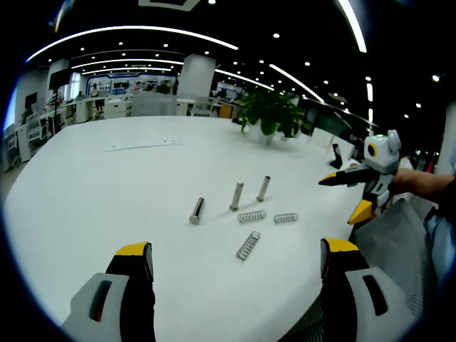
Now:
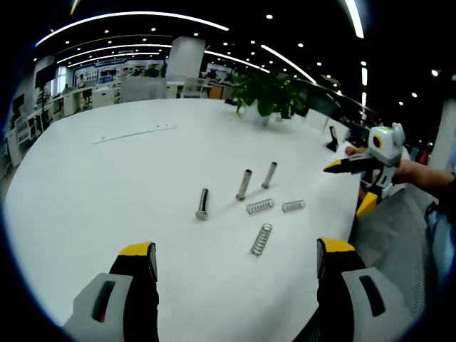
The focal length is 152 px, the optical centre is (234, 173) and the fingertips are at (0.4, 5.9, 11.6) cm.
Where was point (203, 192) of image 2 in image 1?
[199, 200]
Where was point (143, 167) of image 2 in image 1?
[147, 176]
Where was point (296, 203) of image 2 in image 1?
[288, 215]
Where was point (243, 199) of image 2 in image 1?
[236, 209]
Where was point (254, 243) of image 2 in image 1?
[240, 248]
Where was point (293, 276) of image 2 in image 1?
[280, 281]
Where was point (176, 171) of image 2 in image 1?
[177, 182]
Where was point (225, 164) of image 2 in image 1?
[223, 178]
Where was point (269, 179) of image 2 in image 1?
[263, 193]
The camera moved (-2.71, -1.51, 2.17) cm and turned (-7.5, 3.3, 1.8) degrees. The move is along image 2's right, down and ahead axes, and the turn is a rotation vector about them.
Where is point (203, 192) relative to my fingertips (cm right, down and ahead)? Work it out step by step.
In image 1: (199, 200)
Lens distortion: too large to triangulate
Depth by eye ≈ 24.6 cm
Right of the camera = (x - centre x) · depth / focal length = (203 - 234) · 24.6 / 152 = -5.0 cm
Down from the camera = (y - centre y) · depth / focal length = (192 - 173) · 24.6 / 152 = 3.1 cm
From the fingertips = (right, down, depth) - fingertips = (-5.0, 3.1, 24.6) - (0.4, 5.9, 11.6) = (-5.4, -2.8, 13.0) cm
Between the fingers? no
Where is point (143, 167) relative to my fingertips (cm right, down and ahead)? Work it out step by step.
In image 1: (147, 176)
Lens distortion: too large to triangulate
Depth by eye ≈ 27.8 cm
Right of the camera ≈ -19.1 cm
Down from the camera ≈ -1.3 cm
From the fingertips = (right, down, depth) - fingertips = (-19.1, -1.3, 27.8) - (0.4, 5.9, 11.6) = (-19.5, -7.2, 16.2) cm
Between the fingers? no
